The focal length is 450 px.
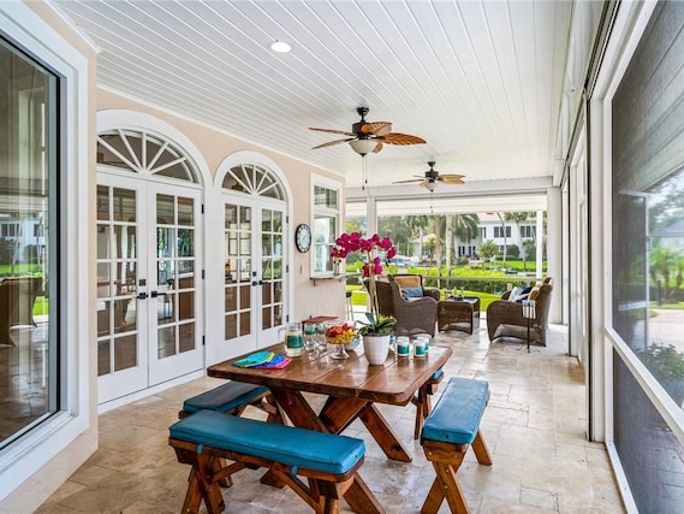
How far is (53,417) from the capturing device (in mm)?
2584

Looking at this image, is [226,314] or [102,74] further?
[226,314]

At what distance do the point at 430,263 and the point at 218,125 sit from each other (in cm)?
772

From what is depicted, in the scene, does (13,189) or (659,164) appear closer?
(659,164)

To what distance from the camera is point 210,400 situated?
2.58 m

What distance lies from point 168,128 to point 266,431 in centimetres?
333

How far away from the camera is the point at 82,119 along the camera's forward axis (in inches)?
109

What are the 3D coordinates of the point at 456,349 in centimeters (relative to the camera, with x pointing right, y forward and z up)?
(151, 582, -122)

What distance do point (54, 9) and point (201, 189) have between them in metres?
2.35

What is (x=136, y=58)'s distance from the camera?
10.6ft

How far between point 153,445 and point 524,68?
12.4ft

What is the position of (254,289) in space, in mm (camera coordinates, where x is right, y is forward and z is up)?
(-1087, 5591, -404)

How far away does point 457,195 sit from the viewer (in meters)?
8.80

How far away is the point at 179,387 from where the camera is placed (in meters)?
4.38

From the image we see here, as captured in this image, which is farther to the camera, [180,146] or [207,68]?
[180,146]

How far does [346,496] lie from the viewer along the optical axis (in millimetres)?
2133

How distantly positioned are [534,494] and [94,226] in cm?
303

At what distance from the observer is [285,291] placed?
20.4ft

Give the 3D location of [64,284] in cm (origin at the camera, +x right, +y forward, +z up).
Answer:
(-162, 266, -16)

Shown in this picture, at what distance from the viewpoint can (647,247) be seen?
173 cm

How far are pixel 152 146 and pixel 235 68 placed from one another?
137cm

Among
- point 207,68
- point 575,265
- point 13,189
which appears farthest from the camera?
point 575,265

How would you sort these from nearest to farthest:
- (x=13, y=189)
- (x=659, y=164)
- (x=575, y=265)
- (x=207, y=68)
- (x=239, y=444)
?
(x=659, y=164)
(x=239, y=444)
(x=13, y=189)
(x=207, y=68)
(x=575, y=265)
